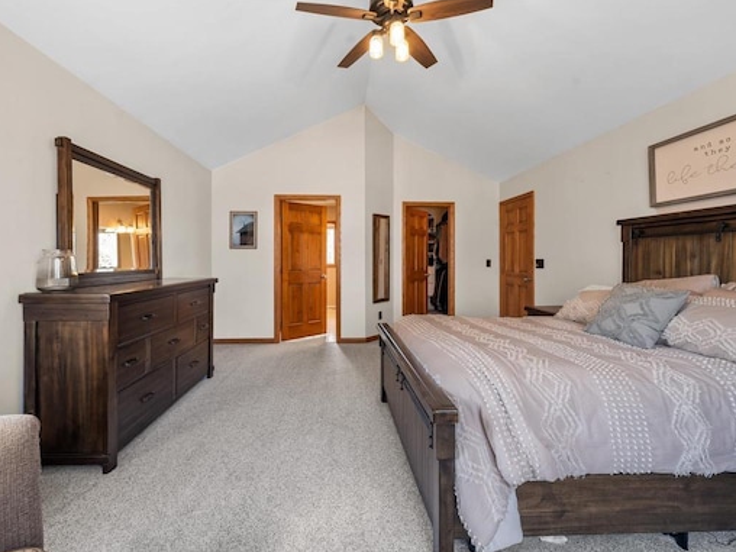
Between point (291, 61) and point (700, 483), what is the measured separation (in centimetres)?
383

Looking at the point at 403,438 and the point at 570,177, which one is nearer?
the point at 403,438

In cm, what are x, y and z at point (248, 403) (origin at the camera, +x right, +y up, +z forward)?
(-96, -102, 292)

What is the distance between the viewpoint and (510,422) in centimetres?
133

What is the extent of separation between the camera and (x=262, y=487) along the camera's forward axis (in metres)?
1.84

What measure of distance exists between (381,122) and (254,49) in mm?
2613

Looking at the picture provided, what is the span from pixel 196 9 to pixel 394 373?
2.63 metres

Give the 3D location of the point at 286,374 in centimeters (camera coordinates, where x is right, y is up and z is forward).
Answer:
(-83, -98, 367)

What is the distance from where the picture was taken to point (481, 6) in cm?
201

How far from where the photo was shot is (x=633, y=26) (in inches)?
89.0

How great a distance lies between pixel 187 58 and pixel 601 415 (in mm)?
3313

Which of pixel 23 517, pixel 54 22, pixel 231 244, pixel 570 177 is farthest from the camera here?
pixel 231 244

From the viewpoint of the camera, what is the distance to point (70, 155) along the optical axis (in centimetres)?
223

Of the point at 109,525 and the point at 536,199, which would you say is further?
the point at 536,199

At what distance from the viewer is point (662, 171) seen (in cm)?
276

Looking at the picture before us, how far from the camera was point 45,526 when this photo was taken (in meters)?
1.53

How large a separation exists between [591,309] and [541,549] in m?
1.62

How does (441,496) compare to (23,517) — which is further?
(441,496)

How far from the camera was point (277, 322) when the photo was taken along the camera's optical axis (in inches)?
198

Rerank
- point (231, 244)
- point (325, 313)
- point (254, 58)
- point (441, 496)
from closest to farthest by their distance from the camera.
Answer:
point (441, 496)
point (254, 58)
point (231, 244)
point (325, 313)

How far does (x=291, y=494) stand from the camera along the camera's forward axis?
1.78 meters

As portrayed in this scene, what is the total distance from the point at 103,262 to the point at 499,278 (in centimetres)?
487

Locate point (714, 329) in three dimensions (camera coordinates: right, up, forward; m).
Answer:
(1.55, -0.24, 1.71)
